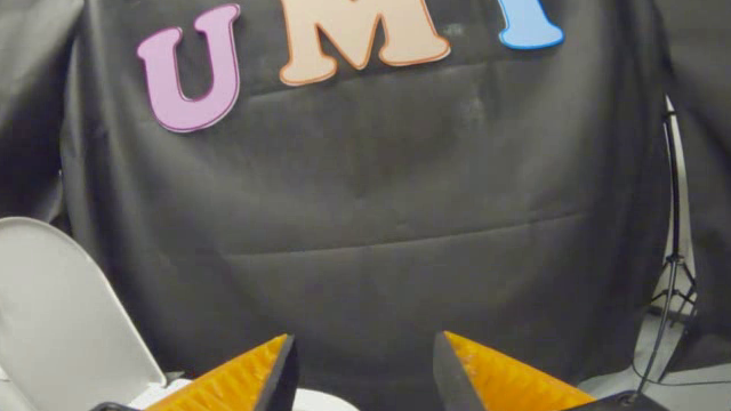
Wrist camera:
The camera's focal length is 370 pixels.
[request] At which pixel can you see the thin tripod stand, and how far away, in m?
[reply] (671, 290), 0.678 m
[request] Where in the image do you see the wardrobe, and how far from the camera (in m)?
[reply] can't see any wardrobe
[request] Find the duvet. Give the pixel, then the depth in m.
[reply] no duvet in view
